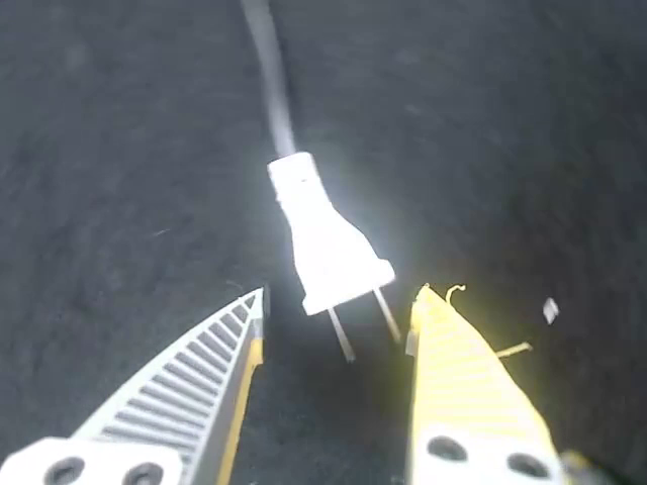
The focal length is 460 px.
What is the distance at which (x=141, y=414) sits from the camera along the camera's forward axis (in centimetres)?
8.4

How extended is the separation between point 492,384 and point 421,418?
0.058 feet

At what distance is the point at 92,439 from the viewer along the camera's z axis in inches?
3.08

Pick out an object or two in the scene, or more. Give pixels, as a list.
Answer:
- black table (110, 152)
- white two-prong plug (329, 236)

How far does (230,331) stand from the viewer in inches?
4.21

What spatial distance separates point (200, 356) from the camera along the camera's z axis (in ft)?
0.323

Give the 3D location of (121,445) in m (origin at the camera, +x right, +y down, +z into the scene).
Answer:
(-0.030, 0.033, 0.073)

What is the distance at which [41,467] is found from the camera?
68 millimetres

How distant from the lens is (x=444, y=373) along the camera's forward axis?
92 millimetres

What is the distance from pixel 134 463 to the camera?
6.9 centimetres

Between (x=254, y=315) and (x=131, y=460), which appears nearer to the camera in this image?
(x=131, y=460)

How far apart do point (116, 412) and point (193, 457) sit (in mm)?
19

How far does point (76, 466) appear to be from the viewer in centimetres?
7.0

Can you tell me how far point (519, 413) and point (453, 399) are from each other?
1.1cm

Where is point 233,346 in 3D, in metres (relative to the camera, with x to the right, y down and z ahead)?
(-0.018, 0.025, 0.103)

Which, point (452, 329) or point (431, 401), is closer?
point (431, 401)

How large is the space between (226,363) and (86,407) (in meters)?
0.075
